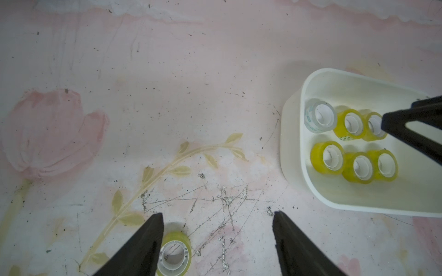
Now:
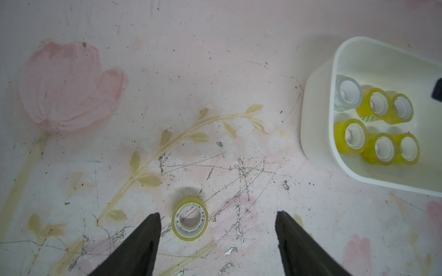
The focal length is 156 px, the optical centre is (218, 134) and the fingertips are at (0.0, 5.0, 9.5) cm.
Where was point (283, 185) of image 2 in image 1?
[267, 211]
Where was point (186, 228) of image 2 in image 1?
[169, 267]
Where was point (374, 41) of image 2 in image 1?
[339, 71]
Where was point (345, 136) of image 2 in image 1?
[323, 158]
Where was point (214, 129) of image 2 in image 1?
[196, 161]
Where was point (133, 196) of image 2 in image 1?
[116, 237]
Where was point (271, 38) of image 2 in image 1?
[247, 69]
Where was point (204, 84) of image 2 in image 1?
[184, 118]
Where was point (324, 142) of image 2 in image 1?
[298, 168]
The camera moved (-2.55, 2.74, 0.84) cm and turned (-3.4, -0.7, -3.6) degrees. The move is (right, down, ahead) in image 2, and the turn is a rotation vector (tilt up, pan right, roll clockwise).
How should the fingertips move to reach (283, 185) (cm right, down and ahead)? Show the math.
In image 1: (267, 211)
Lens distortion: small
Corrected for the turn = (267, 211) rotated by (3.4, 0.7, 3.6) degrees = (263, 203)
Disparity in x = 263 - 283 = -20 px
Pixels from centre = 263 - 218 = 45 px
Depth = (focal length * move right - pixels from centre * move ahead) / disparity = (156 * (-2.55) - 45 * 0.84) / (-20) = (-397.8 - 37.8) / (-20) = -435.6 / (-20) = 21.8 cm
Right of the camera ~ 9.1 cm
Down from the camera ~ 6.7 cm
Offset = (right, down, depth) - fingertips = (9.1, 6.7, 21.8) - (0.0, 5.0, 9.5) = (9.1, 1.7, 12.3) cm
Between the fingers? no
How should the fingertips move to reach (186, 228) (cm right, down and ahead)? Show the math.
In image 1: (169, 267)
Lens distortion: small, but non-square pixels can throw off triangulation
Depth ~ 18.3 cm
Right of the camera ~ -3.8 cm
Down from the camera ~ 10.4 cm
Offset = (right, down, depth) - fingertips = (-3.8, 10.4, 18.3) - (0.0, 5.0, 9.5) = (-3.8, 5.4, 8.8) cm
Between the fingers? no
